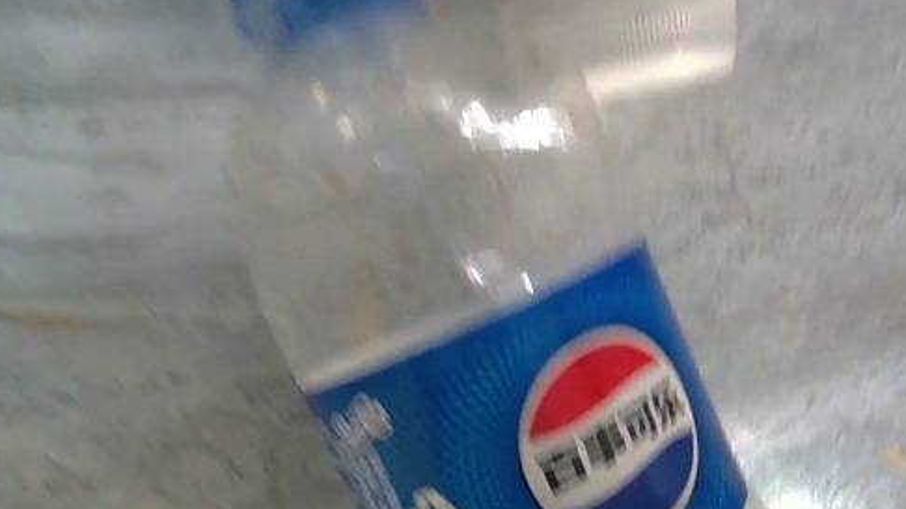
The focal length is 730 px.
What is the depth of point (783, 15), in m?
0.16
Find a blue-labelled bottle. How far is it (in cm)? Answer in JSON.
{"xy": [466, 306], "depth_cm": 9.1}
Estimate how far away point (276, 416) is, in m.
0.13
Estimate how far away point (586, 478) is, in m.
0.09
